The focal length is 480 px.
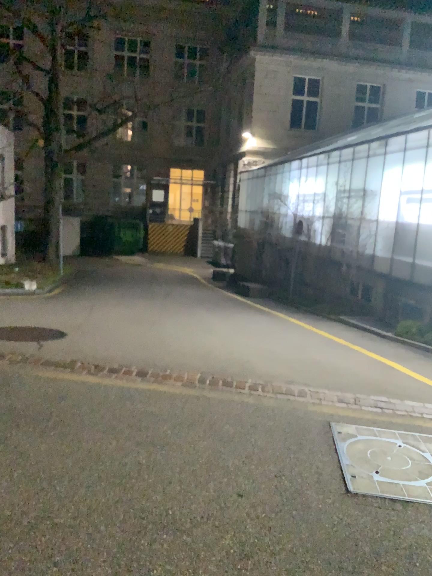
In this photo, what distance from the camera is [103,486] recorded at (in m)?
2.92

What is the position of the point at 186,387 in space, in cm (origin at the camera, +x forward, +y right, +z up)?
(473, -28, -103)

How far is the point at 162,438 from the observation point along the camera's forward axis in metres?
3.61

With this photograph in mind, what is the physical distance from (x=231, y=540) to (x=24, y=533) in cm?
107

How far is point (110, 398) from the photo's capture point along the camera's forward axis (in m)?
4.28

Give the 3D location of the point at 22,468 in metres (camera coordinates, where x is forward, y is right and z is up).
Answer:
(3.03, -1.21, -1.17)

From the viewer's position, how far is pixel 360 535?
2.69 meters

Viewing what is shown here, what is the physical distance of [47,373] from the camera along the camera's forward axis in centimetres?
470

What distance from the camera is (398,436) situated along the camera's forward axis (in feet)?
13.0

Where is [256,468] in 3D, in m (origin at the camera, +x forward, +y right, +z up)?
(3.31, 0.28, -1.28)

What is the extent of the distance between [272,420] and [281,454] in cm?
60

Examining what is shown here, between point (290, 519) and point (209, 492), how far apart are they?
1.68ft

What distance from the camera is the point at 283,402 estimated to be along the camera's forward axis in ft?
14.9

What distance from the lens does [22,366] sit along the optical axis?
4828mm

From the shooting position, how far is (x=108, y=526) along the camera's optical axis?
257 cm
